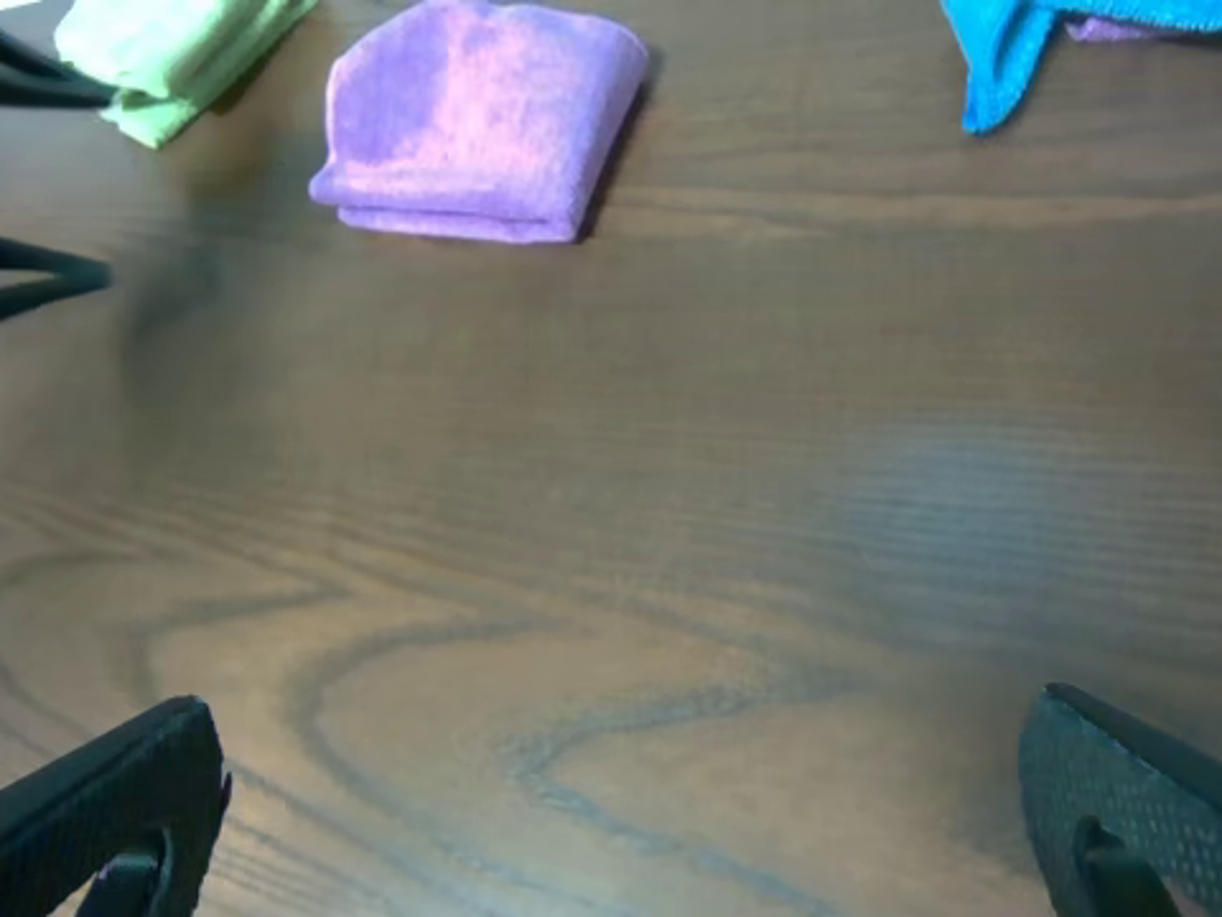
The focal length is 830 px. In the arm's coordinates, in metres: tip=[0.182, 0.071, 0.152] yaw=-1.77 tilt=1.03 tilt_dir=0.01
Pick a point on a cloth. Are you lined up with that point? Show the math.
Cloth: at (484, 90)
Going straight down, the gripper lands at: (795, 888)
Offset right in the picture ≈ -0.104 m
Offset up in the picture ≈ 0.341 m
Picture right, in the arm's axes = (cos(yaw), sin(yaw)) = (cos(-1.77), sin(-1.77)) = (-0.198, -0.980)
Picture up, in the arm's axes = (-sin(yaw), cos(yaw)) = (0.980, -0.198)
Move = offset right · picture right + offset up · picture up = -0.104 · (-0.198, -0.980) + 0.341 · (0.980, -0.198) = (0.355, 0.034) m
Goal = tip + move = (0.182, 0.071) + (0.355, 0.034) = (0.537, 0.105) m
Distance to move = √(0.355² + 0.034²) = 0.357 m
Lined up (within 0.02 m)? 0.357 ≥ 0.02, so no
